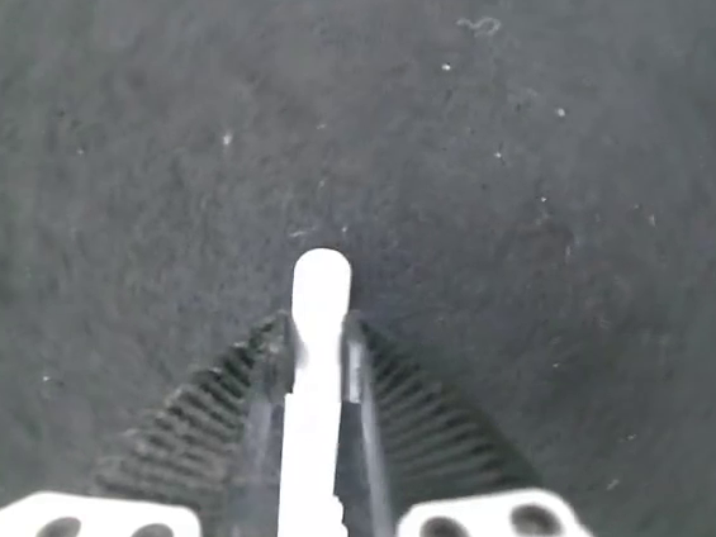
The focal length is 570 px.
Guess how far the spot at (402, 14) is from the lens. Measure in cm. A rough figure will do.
Around 11 centimeters.
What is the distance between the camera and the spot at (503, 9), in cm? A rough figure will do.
Around 11 centimeters.
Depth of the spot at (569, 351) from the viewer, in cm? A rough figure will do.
Around 13 centimeters.
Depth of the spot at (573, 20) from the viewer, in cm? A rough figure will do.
Around 11 centimeters.
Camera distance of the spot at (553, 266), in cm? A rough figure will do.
Around 13 centimeters.
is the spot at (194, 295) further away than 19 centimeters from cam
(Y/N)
N.
